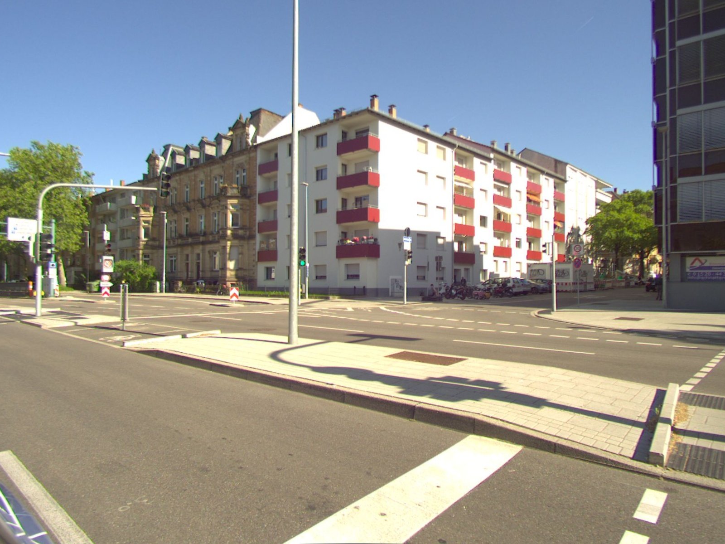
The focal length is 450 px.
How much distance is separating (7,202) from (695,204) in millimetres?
72667

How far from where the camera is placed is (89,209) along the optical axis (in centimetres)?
7361

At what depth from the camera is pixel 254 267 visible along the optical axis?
4406 centimetres

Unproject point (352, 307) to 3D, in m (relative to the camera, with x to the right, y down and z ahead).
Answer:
(-0.60, 2.06, 27.40)

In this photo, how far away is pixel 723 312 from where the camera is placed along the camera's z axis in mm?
21015

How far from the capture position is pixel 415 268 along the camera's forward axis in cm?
3903

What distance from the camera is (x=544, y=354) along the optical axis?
8.98 meters

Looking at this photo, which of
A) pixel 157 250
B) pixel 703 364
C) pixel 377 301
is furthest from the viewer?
pixel 157 250

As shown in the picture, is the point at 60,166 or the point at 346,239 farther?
the point at 60,166

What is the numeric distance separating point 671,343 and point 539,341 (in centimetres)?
341

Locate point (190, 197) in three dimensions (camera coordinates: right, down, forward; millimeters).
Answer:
(-19989, -8375, 52552)

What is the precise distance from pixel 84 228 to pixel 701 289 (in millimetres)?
68770

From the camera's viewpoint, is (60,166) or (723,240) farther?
(60,166)

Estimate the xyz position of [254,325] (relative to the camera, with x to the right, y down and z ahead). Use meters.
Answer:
(-3.70, 1.79, 15.53)

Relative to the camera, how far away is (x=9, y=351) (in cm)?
994

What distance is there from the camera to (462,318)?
62.4ft

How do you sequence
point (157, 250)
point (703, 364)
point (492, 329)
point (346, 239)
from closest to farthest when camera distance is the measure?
point (703, 364) → point (492, 329) → point (346, 239) → point (157, 250)

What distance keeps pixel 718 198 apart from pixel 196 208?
46.5 m

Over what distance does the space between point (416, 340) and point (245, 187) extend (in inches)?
1466

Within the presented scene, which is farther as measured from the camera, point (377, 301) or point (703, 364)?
point (377, 301)

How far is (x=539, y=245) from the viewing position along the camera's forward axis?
189 feet

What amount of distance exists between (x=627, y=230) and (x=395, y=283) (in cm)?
3918

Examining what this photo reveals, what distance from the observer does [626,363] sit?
317 inches
